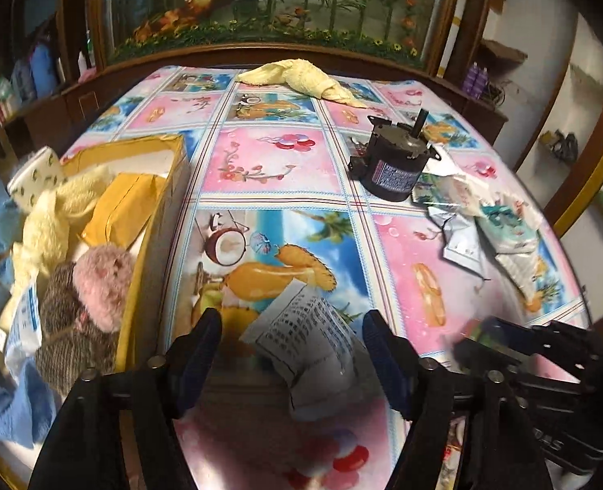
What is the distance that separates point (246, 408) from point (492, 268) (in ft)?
0.798

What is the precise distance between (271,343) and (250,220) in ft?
0.350

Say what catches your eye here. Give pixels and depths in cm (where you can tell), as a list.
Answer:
- pink pompom (102, 284): 9.3 cm
- yellow tray (161, 215): 13.5 cm
- pale yellow cloth (48, 231)
- silver printed sachet (311, 344): 11.6 cm

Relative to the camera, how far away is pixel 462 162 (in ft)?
1.016

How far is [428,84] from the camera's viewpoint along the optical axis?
1.044 meters

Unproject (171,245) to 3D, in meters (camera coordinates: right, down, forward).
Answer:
(-0.093, 0.000, 0.162)

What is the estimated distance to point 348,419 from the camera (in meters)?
0.111

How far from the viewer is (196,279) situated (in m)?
0.152

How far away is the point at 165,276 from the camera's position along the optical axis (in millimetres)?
149

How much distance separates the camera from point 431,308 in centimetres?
16.1

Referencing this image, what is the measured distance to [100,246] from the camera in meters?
0.104

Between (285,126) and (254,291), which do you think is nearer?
(254,291)

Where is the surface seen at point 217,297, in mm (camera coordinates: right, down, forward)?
(-52, 33, 147)

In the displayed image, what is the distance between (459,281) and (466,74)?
1.520 metres

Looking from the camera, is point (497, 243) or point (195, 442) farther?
point (497, 243)

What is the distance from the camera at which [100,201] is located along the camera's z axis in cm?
15.2

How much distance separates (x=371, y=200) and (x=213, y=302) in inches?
6.31

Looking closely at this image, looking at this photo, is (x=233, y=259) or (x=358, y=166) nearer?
(x=233, y=259)
